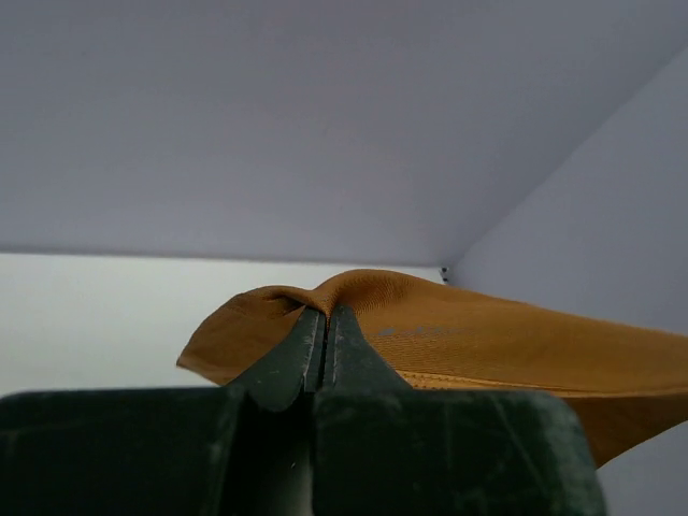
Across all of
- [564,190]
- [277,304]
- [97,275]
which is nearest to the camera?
[277,304]

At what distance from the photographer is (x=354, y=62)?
0.55 m

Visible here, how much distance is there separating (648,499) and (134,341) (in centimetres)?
90.7

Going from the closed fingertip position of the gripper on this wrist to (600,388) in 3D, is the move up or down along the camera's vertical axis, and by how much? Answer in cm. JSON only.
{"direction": "down", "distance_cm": 3.5}

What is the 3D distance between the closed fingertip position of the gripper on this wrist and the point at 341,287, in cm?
0.9

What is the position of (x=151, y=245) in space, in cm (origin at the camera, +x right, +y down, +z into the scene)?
(-34.1, -3.2, 72.9)

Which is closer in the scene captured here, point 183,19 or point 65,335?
point 183,19

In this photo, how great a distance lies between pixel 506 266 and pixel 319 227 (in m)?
0.47

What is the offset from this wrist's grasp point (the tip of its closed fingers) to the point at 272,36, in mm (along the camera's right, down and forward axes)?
(-81, -283, 339)

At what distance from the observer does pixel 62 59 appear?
0.45 m

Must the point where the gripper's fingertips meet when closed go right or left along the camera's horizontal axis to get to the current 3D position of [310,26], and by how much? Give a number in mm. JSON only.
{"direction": "left", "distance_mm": 38}

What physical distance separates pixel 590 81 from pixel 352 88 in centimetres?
42.5

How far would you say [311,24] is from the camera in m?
0.49

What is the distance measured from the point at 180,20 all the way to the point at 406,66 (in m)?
0.29

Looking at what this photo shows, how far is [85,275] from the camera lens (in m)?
0.67

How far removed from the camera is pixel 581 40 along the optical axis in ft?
2.04

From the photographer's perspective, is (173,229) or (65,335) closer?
(65,335)

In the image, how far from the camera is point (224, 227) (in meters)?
0.74

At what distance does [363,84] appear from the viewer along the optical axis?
1.902 feet

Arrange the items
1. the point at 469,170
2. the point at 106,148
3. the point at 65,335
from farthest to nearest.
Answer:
the point at 469,170
the point at 65,335
the point at 106,148

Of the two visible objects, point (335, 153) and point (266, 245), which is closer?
point (335, 153)

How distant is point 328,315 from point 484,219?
916 millimetres

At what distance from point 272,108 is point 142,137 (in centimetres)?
17.6

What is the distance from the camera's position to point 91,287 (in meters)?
0.66

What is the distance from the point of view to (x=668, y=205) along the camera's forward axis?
719mm

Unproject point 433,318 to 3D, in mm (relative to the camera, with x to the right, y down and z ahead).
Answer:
(35, 22, 169)

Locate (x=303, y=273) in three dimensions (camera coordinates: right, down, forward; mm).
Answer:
(-91, 20, 889)
